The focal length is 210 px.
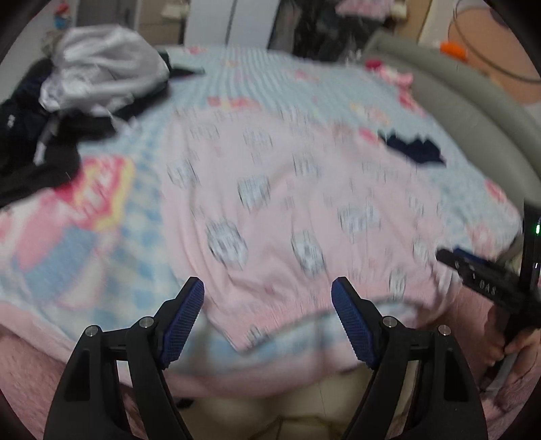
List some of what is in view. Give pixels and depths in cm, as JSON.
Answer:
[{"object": "dark navy garment", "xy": [413, 149], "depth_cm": 44.9}]

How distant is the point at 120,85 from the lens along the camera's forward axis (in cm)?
22.5

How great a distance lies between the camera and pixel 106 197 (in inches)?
6.45

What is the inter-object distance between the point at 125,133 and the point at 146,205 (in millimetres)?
159

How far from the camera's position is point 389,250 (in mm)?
216

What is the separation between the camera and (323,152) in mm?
309

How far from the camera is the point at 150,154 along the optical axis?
221 mm

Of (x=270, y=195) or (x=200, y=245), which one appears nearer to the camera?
(x=200, y=245)

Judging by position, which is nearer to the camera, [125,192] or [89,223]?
[89,223]

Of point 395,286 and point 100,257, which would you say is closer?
point 100,257

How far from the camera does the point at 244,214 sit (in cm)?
20.1

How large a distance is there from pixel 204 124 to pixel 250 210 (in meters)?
0.19

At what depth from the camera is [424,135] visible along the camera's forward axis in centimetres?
53.5

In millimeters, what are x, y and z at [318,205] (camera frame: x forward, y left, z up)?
(233, -60, 22)

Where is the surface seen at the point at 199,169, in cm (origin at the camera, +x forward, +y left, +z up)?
(23.0, 7.6, 6.5)

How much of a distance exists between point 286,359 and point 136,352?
0.389 ft

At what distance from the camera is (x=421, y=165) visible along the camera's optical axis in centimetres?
41.5

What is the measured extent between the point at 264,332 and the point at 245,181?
6.23 inches
